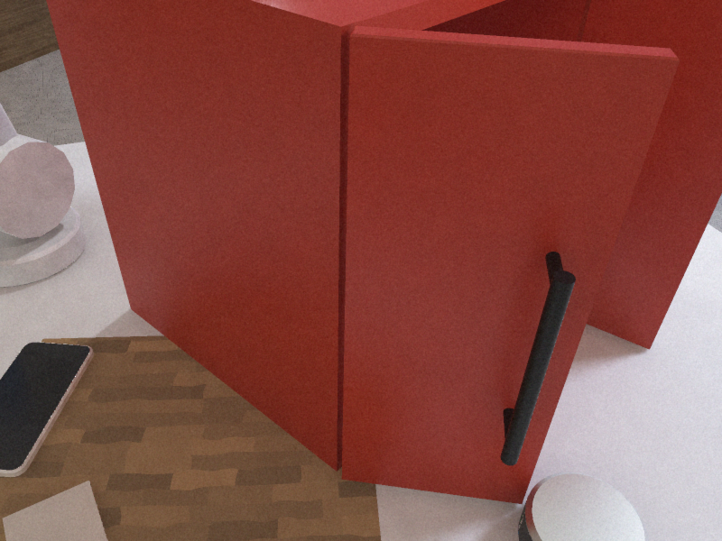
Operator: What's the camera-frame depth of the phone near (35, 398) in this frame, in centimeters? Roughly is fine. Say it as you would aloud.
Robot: Fifty-three centimetres.
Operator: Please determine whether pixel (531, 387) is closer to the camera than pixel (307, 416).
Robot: Yes.
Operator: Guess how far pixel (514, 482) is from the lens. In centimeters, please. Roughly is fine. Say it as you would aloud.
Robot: Forty-six centimetres.
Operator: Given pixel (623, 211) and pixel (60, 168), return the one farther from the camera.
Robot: Pixel (60, 168).
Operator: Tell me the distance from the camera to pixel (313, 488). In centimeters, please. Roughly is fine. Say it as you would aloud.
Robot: Forty-eight centimetres.
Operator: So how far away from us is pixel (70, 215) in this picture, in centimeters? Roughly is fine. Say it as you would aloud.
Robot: Seventy-one centimetres.
